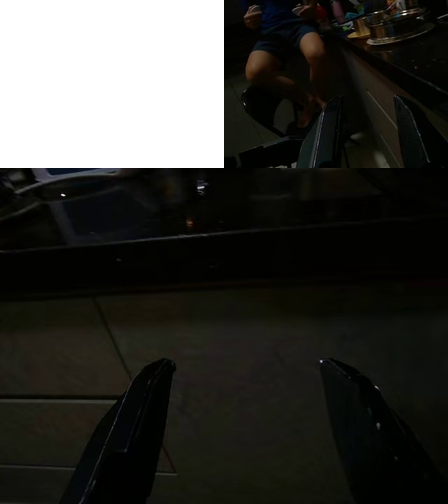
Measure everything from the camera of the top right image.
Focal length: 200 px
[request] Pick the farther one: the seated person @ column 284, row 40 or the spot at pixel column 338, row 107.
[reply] the seated person @ column 284, row 40
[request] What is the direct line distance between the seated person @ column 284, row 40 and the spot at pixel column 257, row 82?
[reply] about 31.0 cm
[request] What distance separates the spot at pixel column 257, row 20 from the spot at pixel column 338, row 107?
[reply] about 130.7 cm
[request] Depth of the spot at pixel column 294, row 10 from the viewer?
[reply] about 116.8 cm
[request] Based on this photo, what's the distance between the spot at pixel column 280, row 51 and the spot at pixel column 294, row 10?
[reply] about 26.0 cm
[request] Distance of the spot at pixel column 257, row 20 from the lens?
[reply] about 123.7 cm
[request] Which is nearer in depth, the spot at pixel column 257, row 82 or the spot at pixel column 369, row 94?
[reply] the spot at pixel column 369, row 94
